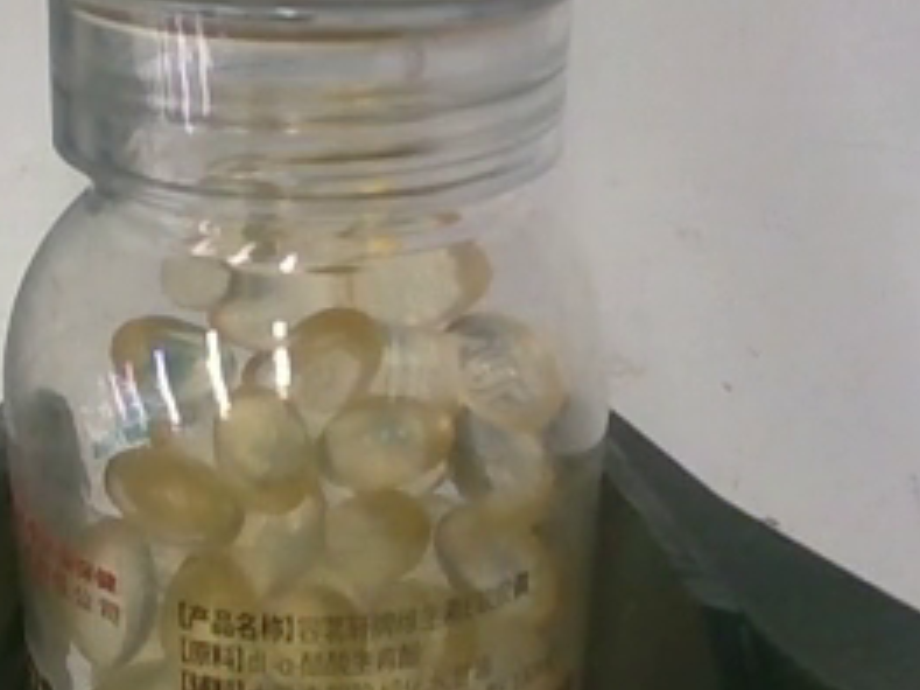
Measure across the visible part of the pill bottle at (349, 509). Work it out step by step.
Real size ≈ 4.6 cm
Endpoints: (15, 509), (592, 509)
Size in pixels = 592 - 15 = 577 px
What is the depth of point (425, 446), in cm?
9.7
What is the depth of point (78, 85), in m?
0.10
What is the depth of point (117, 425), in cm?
9.9
